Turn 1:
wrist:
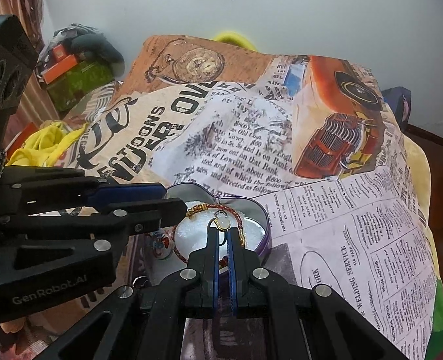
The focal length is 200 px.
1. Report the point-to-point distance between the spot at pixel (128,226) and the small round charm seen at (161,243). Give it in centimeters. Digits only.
6.6
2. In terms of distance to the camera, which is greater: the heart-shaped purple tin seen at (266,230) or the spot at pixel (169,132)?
spot at pixel (169,132)
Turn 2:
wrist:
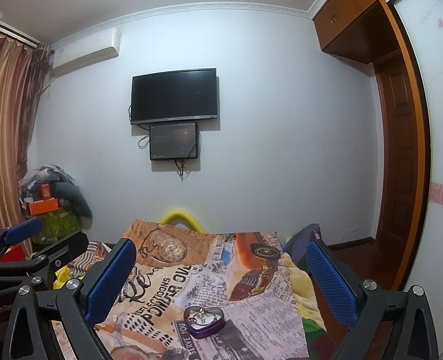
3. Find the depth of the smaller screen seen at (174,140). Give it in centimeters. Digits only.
153.8
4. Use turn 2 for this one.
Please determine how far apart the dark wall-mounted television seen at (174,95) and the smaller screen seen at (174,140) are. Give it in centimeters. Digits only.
37.3
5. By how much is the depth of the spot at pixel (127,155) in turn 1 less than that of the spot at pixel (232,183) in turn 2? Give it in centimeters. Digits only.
143.7
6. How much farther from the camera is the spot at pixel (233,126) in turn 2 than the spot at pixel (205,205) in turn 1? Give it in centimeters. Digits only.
144.0
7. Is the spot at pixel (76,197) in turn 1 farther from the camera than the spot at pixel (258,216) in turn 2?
no
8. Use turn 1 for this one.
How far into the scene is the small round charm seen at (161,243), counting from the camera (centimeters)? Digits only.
15.0
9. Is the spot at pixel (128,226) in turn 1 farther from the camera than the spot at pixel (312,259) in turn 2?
no
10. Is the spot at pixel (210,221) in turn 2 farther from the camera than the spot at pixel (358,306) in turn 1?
yes
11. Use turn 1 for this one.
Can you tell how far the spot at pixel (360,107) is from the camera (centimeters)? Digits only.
36.1
